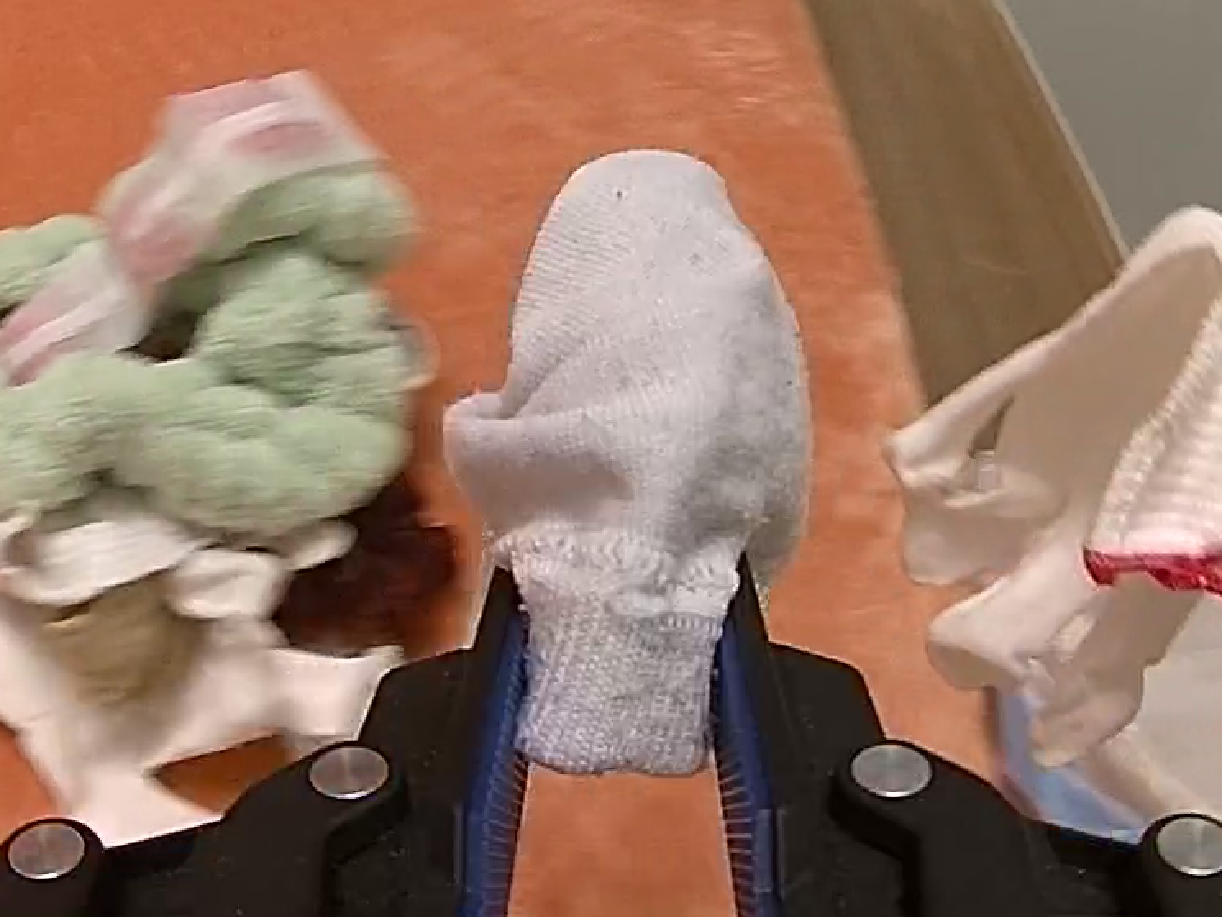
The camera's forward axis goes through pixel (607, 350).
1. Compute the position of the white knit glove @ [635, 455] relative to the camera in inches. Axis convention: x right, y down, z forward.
(0.1, 0.5, 3.8)
